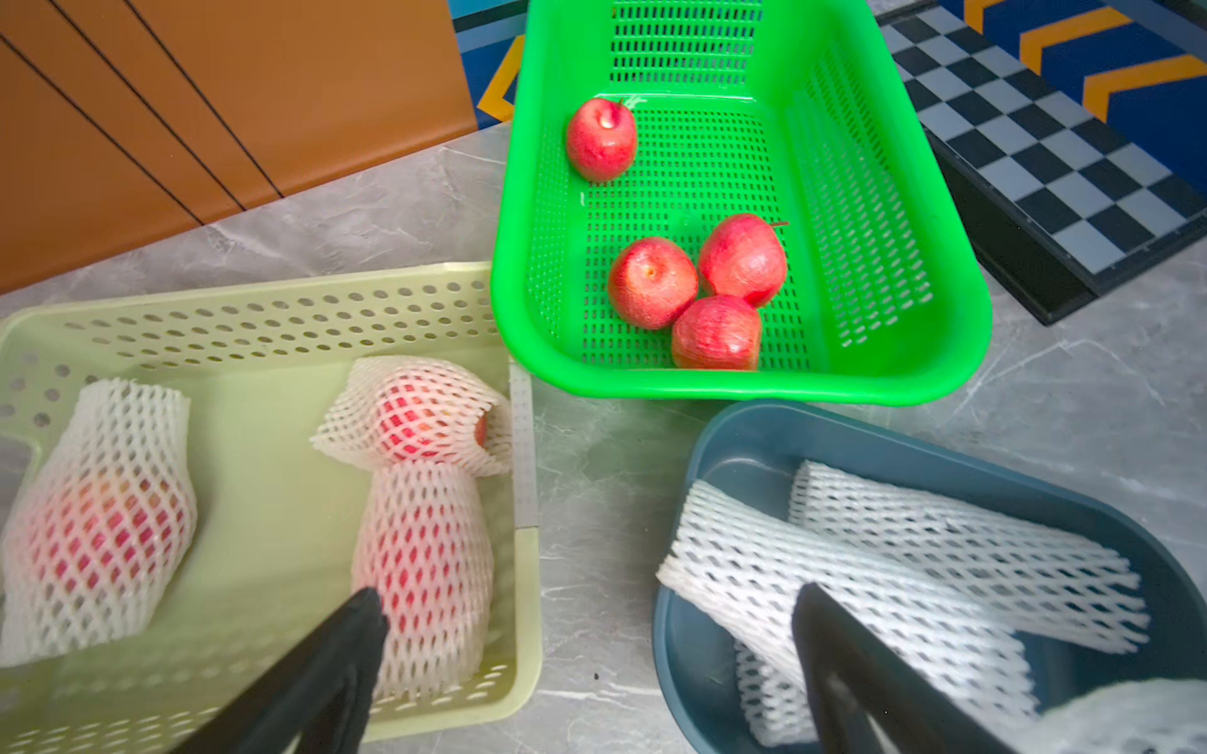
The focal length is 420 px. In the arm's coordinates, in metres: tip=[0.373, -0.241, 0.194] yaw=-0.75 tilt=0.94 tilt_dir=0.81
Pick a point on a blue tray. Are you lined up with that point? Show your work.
Blue tray: pixel (752, 446)
Spot straight below the gripper: (585, 604)
Offset right in the picture ≈ 0.108 m
Offset up in the picture ≈ 0.085 m
Picture right, in the arm's axes = (cos(yaw), sin(yaw)) = (cos(-0.75), sin(-0.75)) = (0.732, -0.682)
Picture up, in the arm's axes = (-sin(yaw), cos(yaw)) = (0.682, 0.732)
Move = offset right * picture right + offset up * picture up = 0.108 * (0.732, -0.682) + 0.085 * (0.682, 0.732) = (0.137, -0.011) m
New position = tip + move = (0.373, -0.241) + (0.137, -0.011) = (0.510, -0.252) m
Length of the move = sqrt(0.137^2 + (-0.011)^2) = 0.137 m
Lined up (within 0.02 m)? 0.137 >= 0.02, so no
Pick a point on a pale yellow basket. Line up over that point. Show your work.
Pale yellow basket: pixel (258, 349)
Spot straight below the gripper: (585, 604)
Offset right in the picture ≈ -0.226 m
Offset up in the picture ≈ 0.146 m
Picture right, in the arm's axes = (cos(yaw), sin(yaw)) = (cos(-0.75), sin(-0.75)) = (0.732, -0.682)
Picture up, in the arm's axes = (-sin(yaw), cos(yaw)) = (0.682, 0.732)
Move = offset right * picture right + offset up * picture up = -0.226 * (0.732, -0.682) + 0.146 * (0.682, 0.732) = (-0.066, 0.261) m
New position = tip + move = (0.373, -0.241) + (-0.066, 0.261) = (0.307, 0.020) m
Length of the move = sqrt((-0.066)^2 + 0.261^2) = 0.269 m
Lined up to begin with (within 0.02 m)? 0.269 >= 0.02, so no
